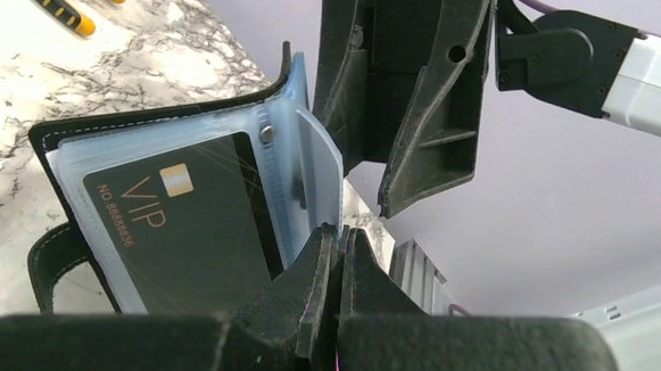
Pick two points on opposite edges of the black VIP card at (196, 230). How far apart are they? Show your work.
Actual size ~ 5.8 cm
Edges: (119, 252), (267, 211)
Apparent size = sqrt((267 - 119)**2 + (252 - 211)**2) = 154 px
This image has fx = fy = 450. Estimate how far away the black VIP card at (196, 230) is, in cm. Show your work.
Distance = focal length * actual size / apparent size = 450 * 5.8 / 154 = 16.9 cm
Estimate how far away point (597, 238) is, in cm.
63.0
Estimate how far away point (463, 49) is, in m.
0.20
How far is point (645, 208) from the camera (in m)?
0.60
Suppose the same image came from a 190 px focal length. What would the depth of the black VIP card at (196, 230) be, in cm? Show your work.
Distance = focal length * actual size / apparent size = 190 * 5.8 / 154 = 7.2 cm
